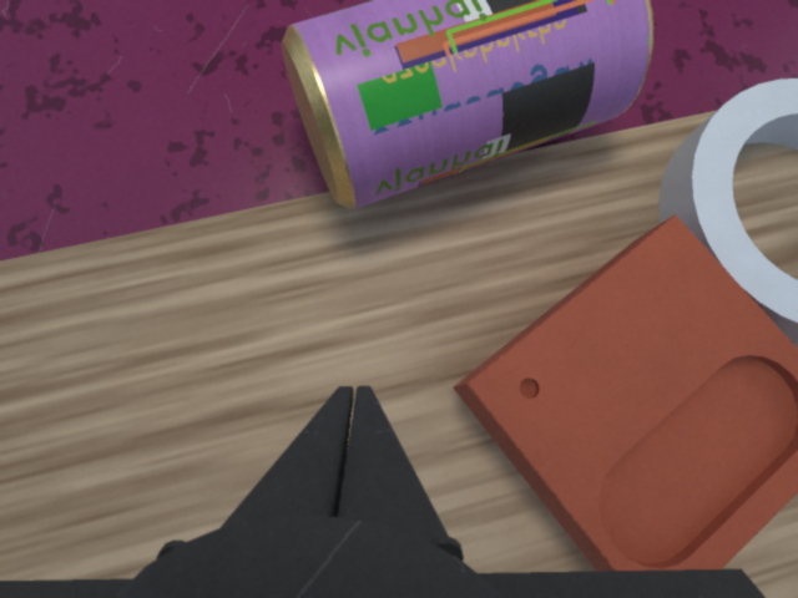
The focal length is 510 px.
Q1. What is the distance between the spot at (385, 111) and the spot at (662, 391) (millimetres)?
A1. 133 mm

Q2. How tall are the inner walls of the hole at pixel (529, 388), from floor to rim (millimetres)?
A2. 3 mm

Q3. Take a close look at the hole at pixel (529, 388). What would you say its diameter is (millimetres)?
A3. 7 mm

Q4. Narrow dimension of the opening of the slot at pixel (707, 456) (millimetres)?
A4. 37 mm

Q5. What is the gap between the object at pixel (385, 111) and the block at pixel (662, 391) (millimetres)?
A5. 45 mm

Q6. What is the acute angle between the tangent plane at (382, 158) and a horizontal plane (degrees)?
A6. 61°

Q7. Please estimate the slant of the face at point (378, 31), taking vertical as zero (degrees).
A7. 83°

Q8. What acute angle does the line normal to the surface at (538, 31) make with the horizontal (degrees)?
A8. 69°

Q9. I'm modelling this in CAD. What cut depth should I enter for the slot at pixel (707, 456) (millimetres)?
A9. 5 mm

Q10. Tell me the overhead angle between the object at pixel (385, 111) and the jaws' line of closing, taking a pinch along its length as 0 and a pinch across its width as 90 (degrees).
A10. 21°

